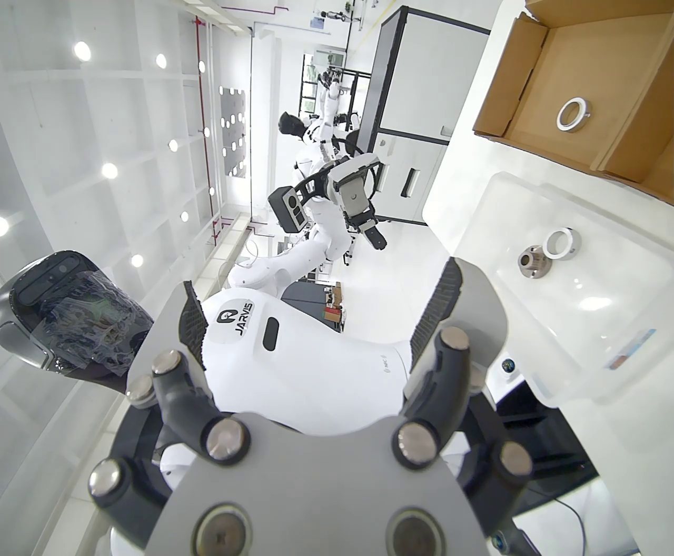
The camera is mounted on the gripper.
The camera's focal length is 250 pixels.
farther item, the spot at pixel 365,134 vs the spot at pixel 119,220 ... the spot at pixel 119,220
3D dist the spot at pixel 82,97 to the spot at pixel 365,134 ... 4.07 meters
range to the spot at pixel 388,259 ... 3.55 meters
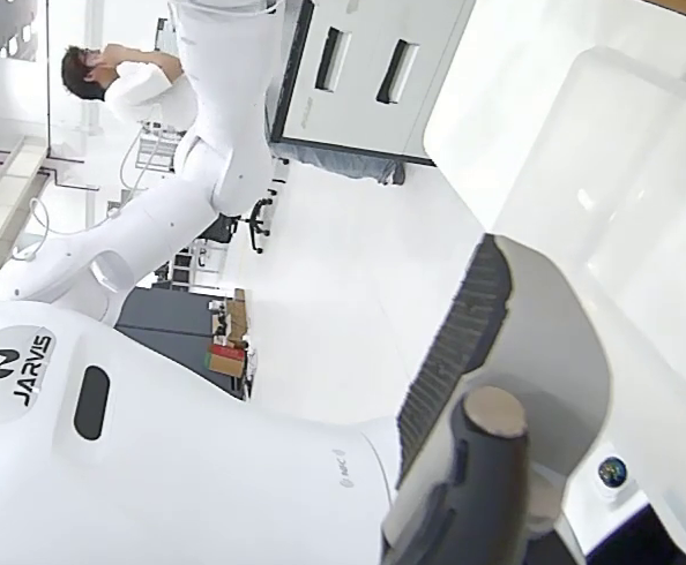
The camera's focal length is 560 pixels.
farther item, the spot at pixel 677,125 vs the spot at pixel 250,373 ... the spot at pixel 250,373
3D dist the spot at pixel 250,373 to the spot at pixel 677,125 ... 4.21 meters
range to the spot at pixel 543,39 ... 0.67 meters
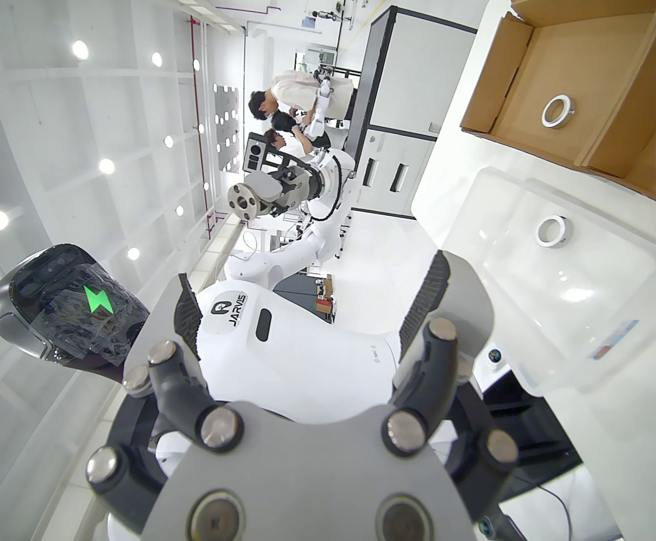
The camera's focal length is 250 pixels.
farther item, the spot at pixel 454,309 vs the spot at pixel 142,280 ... the spot at pixel 142,280
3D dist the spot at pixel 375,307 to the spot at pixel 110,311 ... 3.18 meters
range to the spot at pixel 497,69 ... 0.45 meters
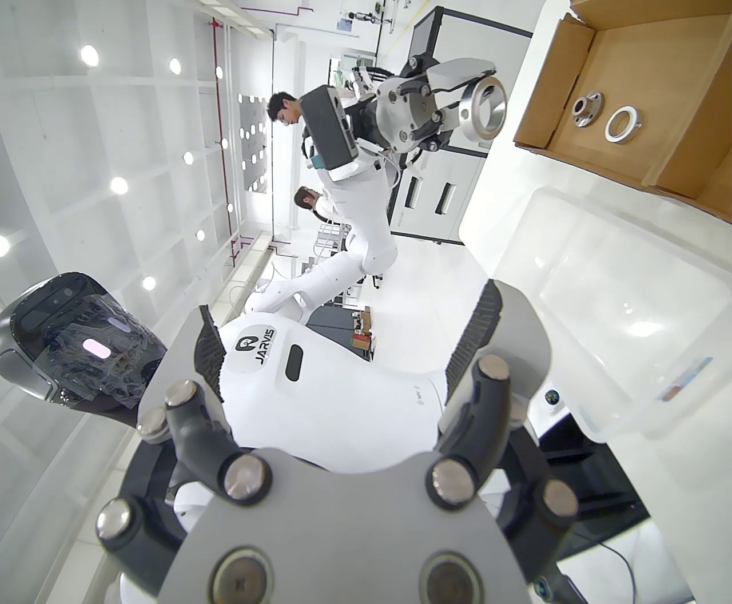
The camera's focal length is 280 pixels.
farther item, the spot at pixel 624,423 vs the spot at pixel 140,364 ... the spot at pixel 140,364
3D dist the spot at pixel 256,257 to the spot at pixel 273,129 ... 2.80 meters
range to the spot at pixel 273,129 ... 5.74 meters
